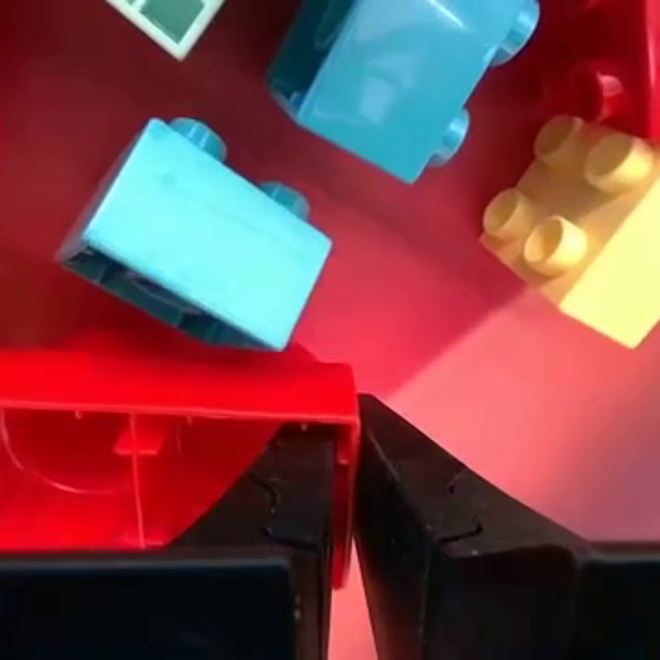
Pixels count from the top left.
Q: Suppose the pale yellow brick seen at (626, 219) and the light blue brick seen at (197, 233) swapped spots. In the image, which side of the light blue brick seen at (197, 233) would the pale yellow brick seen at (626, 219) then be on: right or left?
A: Left.
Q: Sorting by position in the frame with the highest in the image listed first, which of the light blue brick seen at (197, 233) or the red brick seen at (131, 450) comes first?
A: The light blue brick.
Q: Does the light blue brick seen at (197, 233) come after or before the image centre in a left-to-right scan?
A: Before.
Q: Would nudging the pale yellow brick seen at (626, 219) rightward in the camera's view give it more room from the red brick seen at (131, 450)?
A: Yes.
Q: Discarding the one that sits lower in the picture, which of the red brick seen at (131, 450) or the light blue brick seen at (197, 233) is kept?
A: The light blue brick.
